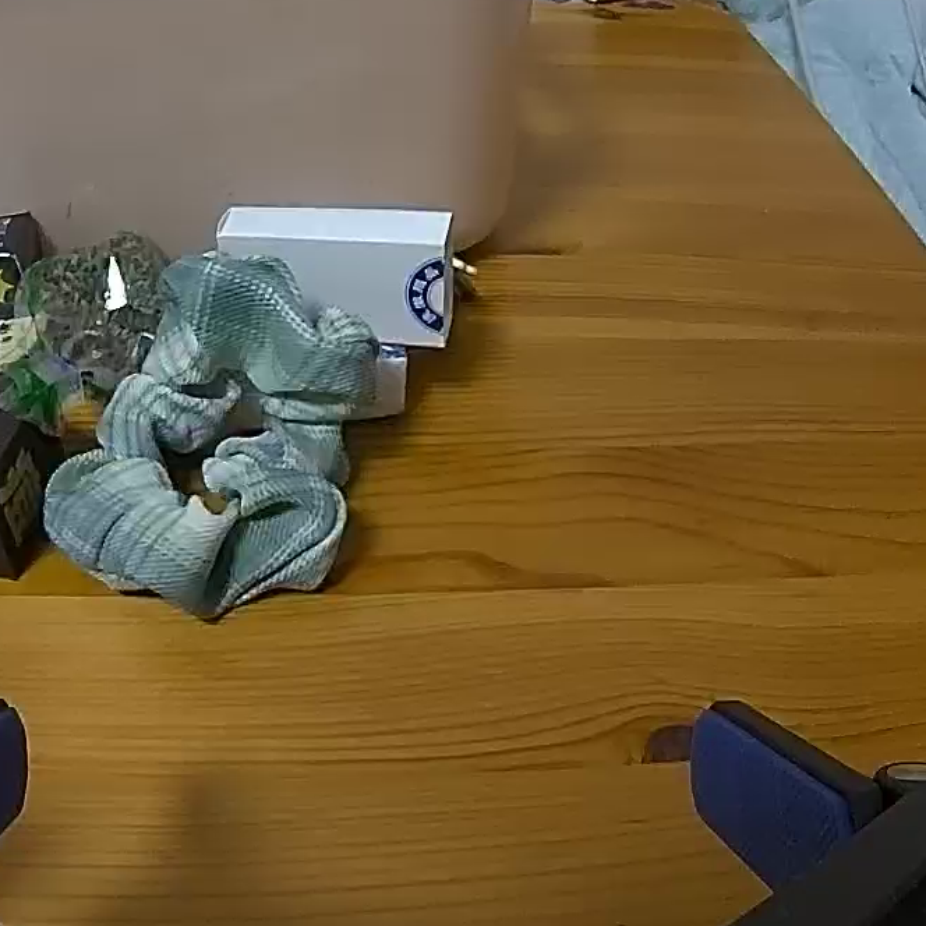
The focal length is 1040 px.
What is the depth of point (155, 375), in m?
0.253
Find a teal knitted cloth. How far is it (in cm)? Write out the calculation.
Position in the image: (246, 340)
Endpoints: (153, 590), (310, 306)
Apparent span = √((310 − 153)² + (590 − 306)²) = 325 px
Actual span ≈ 7.3 cm
Depth = focal length × actual span ÷ apparent span = 1040 × 7.3 ÷ 325 = 23.4 cm
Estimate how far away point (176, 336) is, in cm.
25.5
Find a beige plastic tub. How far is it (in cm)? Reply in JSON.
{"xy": [154, 38], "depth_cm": 25.7}
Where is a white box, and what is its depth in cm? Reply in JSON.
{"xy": [378, 265], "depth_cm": 25.7}
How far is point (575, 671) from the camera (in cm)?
22.2
